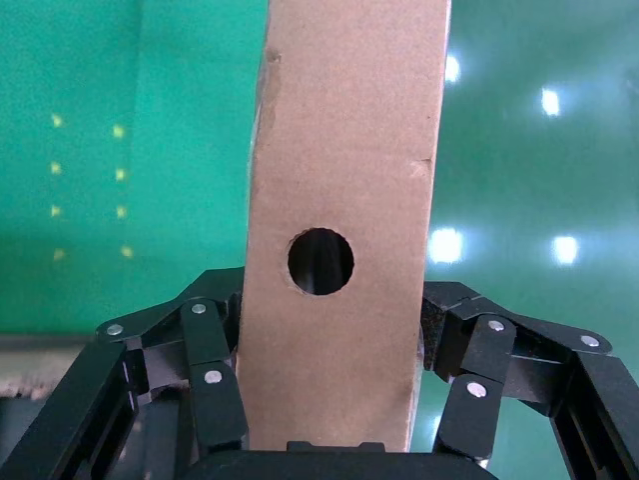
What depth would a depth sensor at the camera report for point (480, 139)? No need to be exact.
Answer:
760 millimeters
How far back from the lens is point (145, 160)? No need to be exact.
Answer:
540 millimeters
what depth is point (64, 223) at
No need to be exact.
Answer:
495 millimeters
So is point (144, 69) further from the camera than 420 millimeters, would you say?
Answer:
yes
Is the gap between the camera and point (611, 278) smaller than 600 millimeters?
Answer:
no
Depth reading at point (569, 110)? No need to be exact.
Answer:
854 millimeters
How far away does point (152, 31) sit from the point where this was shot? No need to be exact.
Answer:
559 millimeters
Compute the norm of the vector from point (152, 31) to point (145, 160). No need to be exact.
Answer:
174 millimeters
